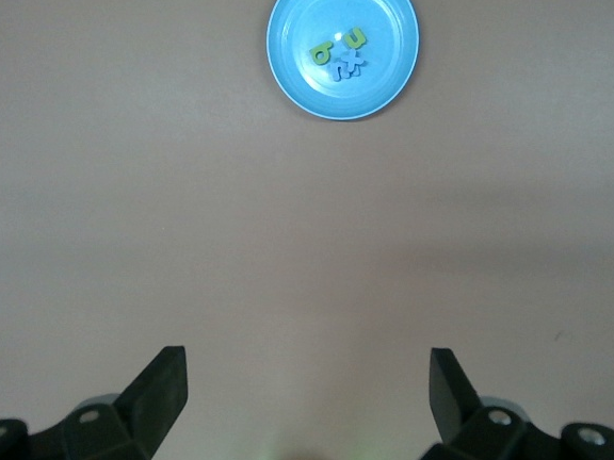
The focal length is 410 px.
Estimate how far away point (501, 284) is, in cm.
61.1
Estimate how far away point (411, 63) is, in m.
0.538
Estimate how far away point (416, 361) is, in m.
0.637
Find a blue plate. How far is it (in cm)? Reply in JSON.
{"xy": [343, 23], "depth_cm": 55.0}
